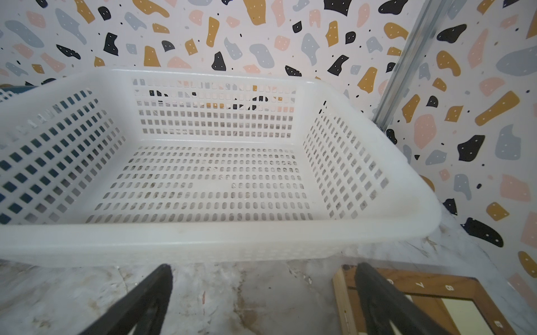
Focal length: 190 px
lateral correction for the white basket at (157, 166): Left by 0.157 m.
axial distance tip to the white basket: 0.180 m.
